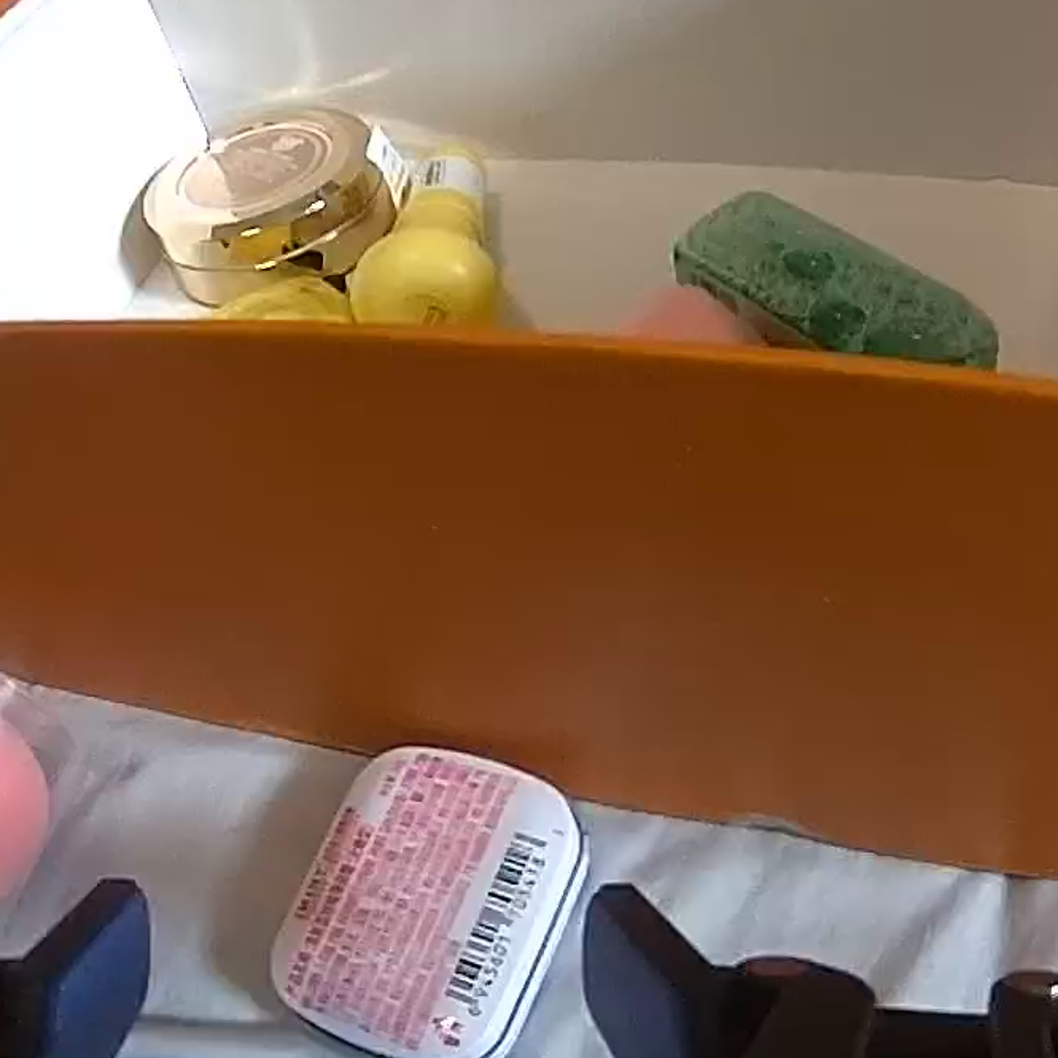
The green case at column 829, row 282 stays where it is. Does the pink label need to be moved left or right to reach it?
right
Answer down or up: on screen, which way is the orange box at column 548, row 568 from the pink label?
up
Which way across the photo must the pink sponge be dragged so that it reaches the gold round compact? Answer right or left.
left
